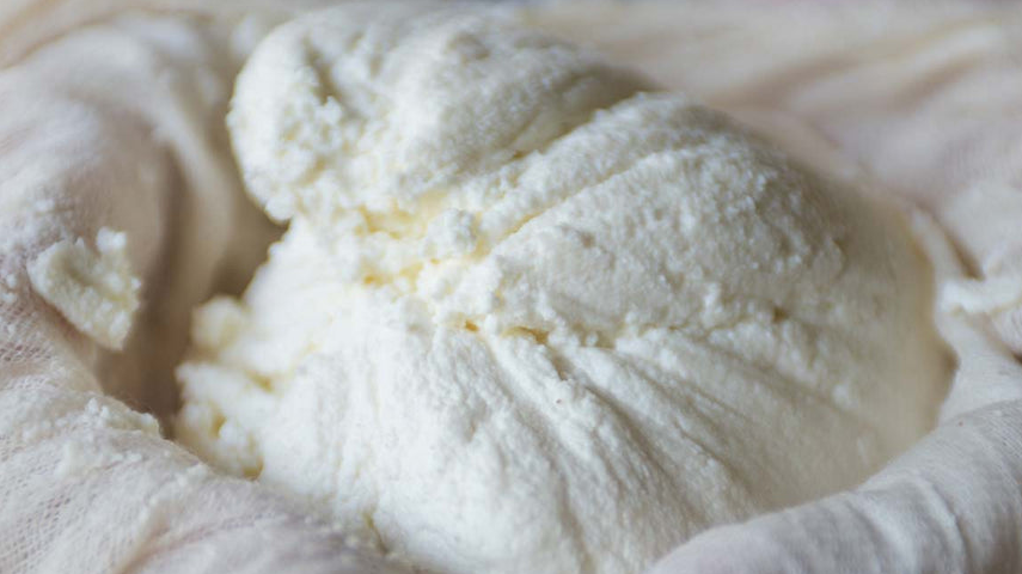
In reality, the crumbled cheese bit at (x=91, y=286) is 1 cm wide.
Looking through the camera, the white cheese curd mound is about 23 cm away.
Seen from the camera, the crumbled cheese bit at (x=91, y=286) lies at a depth of 23 cm.
